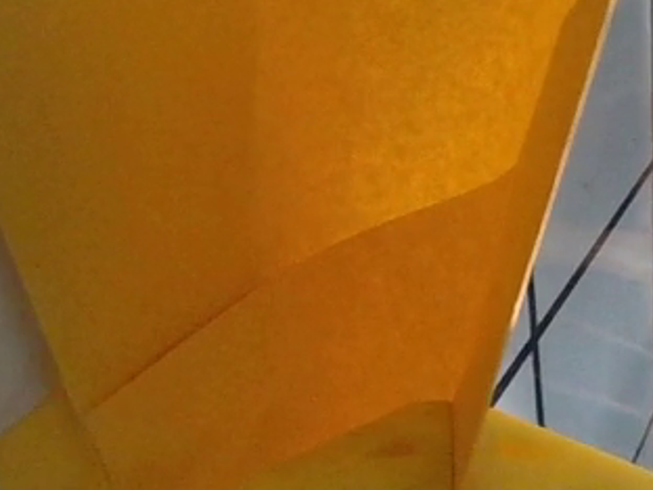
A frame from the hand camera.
Prompt: Which is closer: point column 120, row 1, point column 386, row 55? Answer in JSON.
Response: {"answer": "point column 120, row 1"}

Prompt: Range to the creased paper near column 289, row 17, in inches? Answer in JSON.
Response: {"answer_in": 3.7}

Prompt: Camera-to-point column 118, row 208 range, in inches? Answer in JSON.
Response: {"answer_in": 3.3}

Prompt: I'd like the distance from the camera to point column 448, row 461. Answer in inches. Answer in JSON.
Response: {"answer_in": 3.1}

Prompt: Estimate depth: point column 197, row 235. Answer in inches. Answer in JSON.
Response: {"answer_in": 3.7}

Prompt: How much is the distance from the creased paper near column 289, row 17 to point column 118, row 208, in inches? Answer in JSON.
Response: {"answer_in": 1.1}

Prompt: At what distance from the camera does point column 308, row 434 appear, in inches? Answer in JSON.
Response: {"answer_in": 4.1}

